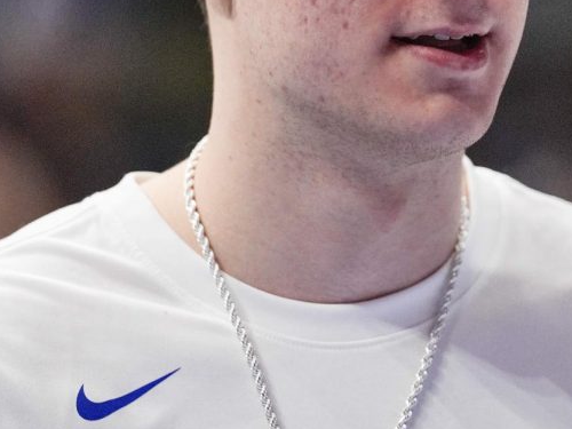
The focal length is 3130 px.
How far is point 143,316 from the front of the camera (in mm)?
4052

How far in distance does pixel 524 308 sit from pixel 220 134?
48 cm

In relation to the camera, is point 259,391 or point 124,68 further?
point 124,68

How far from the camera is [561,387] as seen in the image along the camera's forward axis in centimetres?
414

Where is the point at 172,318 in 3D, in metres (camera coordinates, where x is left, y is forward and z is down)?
(0.15, 4.06, 0.13)

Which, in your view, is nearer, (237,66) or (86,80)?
(237,66)

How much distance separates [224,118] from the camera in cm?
430

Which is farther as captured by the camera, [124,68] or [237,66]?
[124,68]

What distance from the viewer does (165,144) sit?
352 inches

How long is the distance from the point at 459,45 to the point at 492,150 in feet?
17.1

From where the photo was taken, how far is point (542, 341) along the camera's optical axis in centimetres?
421

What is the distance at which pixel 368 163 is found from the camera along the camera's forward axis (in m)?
4.05

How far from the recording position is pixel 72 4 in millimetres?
9027

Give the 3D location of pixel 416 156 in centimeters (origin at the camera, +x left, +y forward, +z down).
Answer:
(-17, 394, -7)

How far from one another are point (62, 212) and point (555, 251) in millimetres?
695

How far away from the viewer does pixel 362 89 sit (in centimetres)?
390

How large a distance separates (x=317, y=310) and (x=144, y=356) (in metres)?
0.26

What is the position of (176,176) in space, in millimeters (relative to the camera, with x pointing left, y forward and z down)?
(155, 4444, -54)

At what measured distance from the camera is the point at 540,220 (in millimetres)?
4505

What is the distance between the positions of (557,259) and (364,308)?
370 millimetres

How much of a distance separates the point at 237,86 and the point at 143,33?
487 centimetres
